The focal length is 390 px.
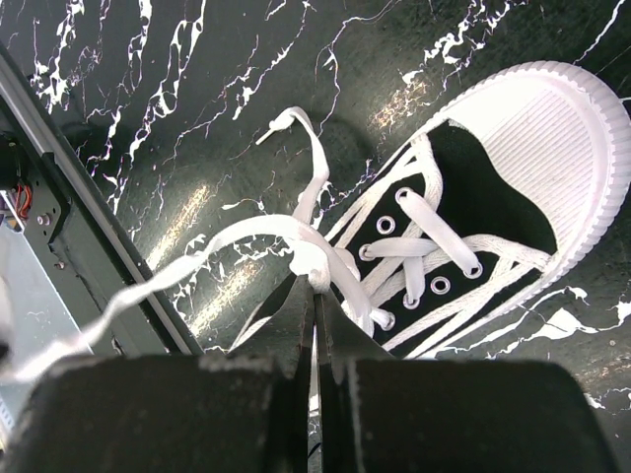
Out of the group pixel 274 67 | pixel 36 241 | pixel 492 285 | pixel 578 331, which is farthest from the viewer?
pixel 36 241

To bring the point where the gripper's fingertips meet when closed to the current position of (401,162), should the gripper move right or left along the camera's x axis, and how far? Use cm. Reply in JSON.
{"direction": "right", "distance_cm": 4.0}

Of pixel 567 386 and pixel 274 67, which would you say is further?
pixel 274 67

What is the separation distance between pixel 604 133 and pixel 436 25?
0.103 meters

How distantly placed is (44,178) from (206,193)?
9.19 inches

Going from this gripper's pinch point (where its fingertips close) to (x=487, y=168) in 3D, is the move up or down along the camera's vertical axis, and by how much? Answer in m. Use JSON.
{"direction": "up", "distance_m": 0.051}

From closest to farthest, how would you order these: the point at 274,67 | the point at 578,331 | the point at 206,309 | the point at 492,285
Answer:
the point at 492,285 < the point at 578,331 < the point at 274,67 < the point at 206,309

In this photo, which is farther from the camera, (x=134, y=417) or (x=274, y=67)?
(x=274, y=67)

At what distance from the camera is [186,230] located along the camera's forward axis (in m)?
0.330

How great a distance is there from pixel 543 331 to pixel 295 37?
22.6 cm

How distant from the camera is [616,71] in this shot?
0.168 m

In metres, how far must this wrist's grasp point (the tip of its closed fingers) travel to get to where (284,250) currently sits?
0.134

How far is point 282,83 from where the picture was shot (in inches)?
10.03

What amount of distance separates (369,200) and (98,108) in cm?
31.1

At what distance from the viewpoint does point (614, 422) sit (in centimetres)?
19.4

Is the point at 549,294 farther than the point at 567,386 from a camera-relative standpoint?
Yes

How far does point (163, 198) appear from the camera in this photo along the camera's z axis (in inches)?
13.27

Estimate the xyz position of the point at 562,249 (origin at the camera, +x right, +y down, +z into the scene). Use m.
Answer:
(0.102, 0.004, 0.161)

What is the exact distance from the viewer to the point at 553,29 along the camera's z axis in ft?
0.580

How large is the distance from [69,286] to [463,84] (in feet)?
1.499

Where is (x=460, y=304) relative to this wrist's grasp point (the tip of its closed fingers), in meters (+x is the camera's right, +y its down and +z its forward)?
(0.067, 0.010, 0.027)

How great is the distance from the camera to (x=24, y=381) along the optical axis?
1.876 ft

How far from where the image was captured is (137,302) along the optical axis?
386 millimetres

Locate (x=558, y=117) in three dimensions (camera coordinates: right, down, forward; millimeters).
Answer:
(95, -49, 151)

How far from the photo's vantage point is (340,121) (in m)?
0.239

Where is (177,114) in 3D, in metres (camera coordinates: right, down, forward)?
(-0.114, -0.101, 0.309)

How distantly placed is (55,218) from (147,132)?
180 millimetres
